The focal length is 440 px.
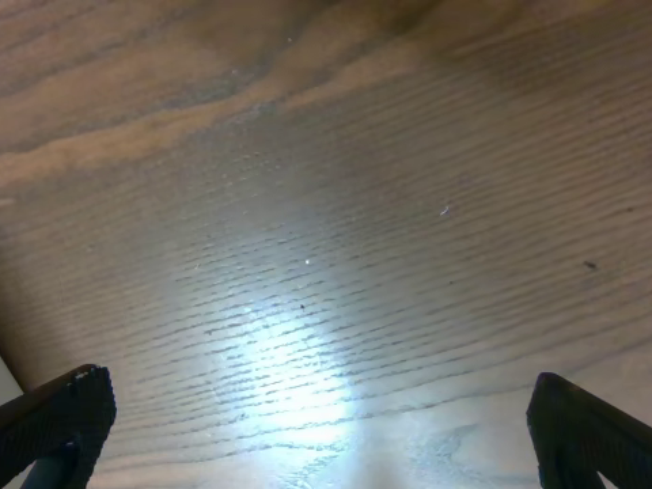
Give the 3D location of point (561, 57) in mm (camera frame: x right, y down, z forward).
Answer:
(98, -78, 184)

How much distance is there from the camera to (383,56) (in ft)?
0.613

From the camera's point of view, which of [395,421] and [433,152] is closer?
[433,152]

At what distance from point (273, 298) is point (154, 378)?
0.082 m

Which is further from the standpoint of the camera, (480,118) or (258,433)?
(258,433)

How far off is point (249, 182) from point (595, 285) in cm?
17.0

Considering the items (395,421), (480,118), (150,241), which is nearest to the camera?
(480,118)

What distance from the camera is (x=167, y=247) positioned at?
0.703 ft

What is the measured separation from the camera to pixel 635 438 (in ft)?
0.220

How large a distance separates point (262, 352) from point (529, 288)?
13.5cm

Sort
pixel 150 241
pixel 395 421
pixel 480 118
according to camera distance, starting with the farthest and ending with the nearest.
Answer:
pixel 395 421, pixel 150 241, pixel 480 118

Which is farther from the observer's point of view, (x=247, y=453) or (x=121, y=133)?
(x=247, y=453)

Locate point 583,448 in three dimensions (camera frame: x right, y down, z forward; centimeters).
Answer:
(4.5, 3.6, 7.8)

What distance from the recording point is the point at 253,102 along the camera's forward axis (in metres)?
0.194

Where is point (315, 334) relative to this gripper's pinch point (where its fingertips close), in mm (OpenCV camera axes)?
(-3, 11, 129)

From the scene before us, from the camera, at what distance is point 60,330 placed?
0.229 metres

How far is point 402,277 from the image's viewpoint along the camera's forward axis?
21.3 centimetres

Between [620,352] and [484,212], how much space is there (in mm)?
100

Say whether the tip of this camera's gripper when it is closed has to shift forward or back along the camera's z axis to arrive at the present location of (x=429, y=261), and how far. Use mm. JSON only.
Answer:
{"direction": "forward", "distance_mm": 116}

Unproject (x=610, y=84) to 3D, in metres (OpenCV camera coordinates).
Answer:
(0.119, -0.067, 0.186)

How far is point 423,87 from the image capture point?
190 millimetres

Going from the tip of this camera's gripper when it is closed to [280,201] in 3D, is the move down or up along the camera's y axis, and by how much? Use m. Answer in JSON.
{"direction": "up", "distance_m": 0.054}

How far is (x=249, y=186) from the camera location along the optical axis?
204mm

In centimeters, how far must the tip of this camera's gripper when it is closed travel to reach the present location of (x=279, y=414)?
15.5

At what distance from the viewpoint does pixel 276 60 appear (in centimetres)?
18.9

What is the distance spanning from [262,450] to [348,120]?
182mm

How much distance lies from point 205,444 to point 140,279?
0.101m
